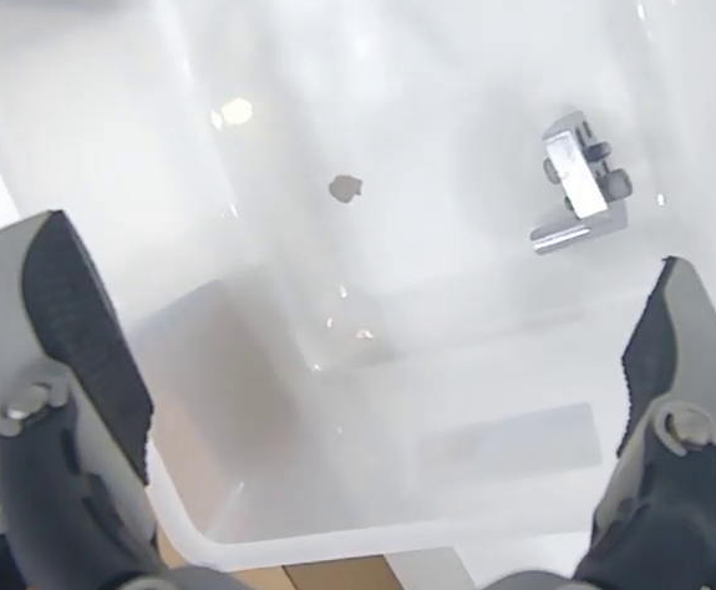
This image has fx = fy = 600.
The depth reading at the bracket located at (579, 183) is 19.8cm.
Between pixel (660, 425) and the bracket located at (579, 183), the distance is 12.8cm.
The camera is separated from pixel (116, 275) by 18.8cm.
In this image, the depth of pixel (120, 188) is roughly 19.8cm.
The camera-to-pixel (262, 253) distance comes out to 25.4cm.
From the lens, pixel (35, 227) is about 10.8cm away.
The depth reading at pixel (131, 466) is 9.3cm.
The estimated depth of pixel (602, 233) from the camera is 21.5cm.
